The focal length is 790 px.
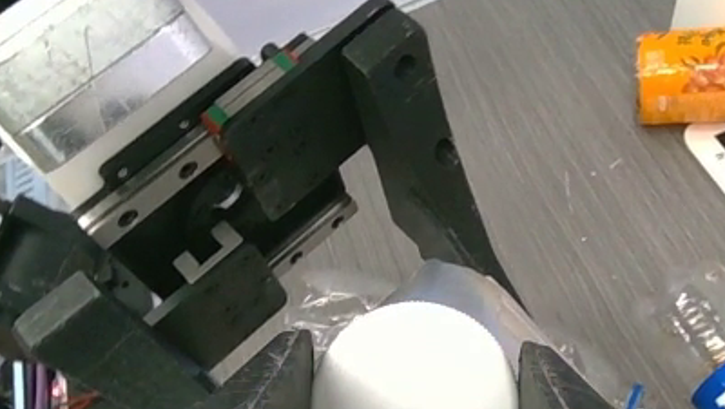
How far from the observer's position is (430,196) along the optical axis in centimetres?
23.6

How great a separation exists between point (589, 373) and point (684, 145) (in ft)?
0.684

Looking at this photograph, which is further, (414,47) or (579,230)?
(579,230)

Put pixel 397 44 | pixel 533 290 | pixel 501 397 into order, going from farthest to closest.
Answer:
pixel 533 290
pixel 397 44
pixel 501 397

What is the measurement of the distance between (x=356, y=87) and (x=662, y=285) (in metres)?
0.336

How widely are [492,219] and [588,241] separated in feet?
0.233

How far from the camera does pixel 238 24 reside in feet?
2.535

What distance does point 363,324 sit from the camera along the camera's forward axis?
0.485 ft

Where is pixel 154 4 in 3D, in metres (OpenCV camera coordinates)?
(-0.039, -0.038, 0.157)

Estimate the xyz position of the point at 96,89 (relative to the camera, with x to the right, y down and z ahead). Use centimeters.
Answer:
(-5.0, -2.2, 15.6)

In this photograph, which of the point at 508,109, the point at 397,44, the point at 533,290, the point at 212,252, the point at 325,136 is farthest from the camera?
the point at 508,109

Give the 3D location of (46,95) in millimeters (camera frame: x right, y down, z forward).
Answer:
(-58, -20, 152)

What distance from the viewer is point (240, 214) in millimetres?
255

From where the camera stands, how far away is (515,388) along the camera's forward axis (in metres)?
0.142

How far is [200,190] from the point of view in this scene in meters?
0.237

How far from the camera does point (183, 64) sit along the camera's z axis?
163mm

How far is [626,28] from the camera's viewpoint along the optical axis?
0.625m

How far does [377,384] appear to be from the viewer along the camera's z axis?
0.144 metres

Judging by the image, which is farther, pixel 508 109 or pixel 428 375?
pixel 508 109

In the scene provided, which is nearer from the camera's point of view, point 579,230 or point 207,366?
point 207,366

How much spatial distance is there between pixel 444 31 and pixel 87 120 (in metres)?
0.560

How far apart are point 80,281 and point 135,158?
3.5cm

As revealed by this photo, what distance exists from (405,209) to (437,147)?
2.9 centimetres
